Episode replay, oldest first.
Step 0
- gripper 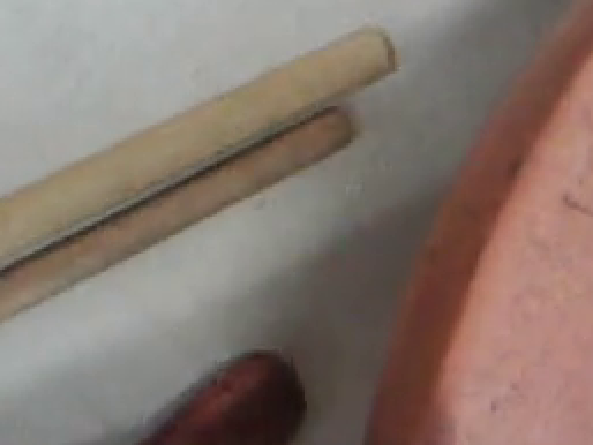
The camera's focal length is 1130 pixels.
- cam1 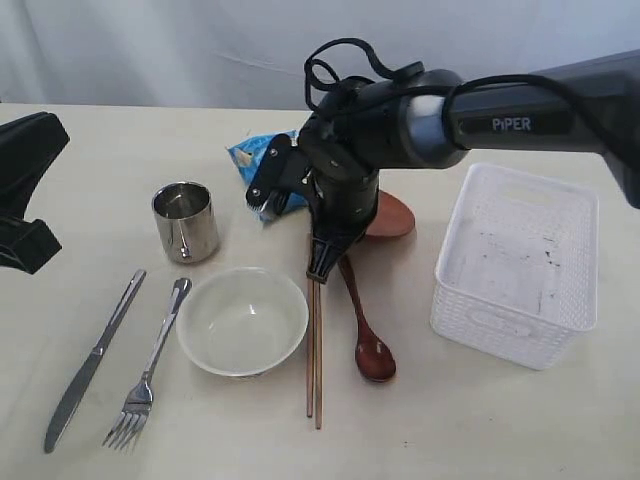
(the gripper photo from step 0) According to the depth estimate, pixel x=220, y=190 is 0.15 meters from the camera.
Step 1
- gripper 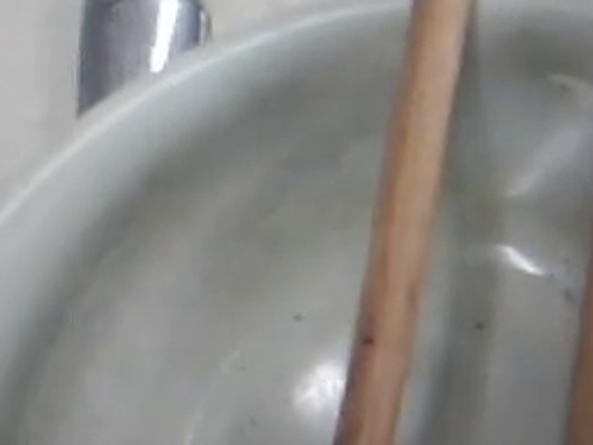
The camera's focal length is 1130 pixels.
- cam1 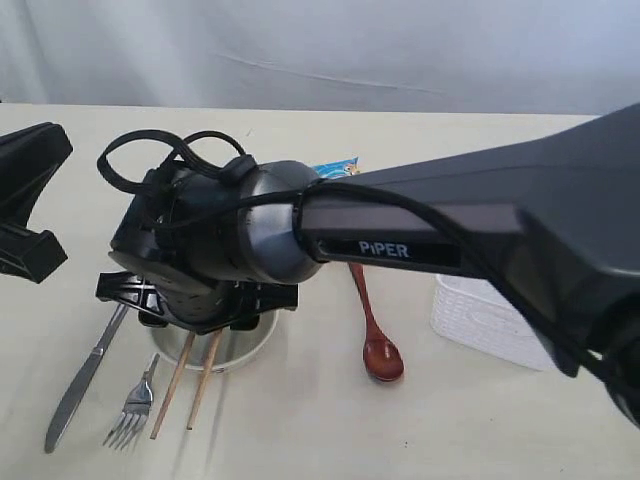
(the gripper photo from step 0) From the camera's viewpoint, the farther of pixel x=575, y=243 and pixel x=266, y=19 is pixel x=266, y=19.
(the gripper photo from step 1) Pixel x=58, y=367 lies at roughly 0.14 meters from the camera.
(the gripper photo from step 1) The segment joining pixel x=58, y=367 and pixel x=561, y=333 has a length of 0.07 meters.
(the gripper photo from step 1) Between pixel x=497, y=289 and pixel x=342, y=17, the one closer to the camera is pixel x=342, y=17.
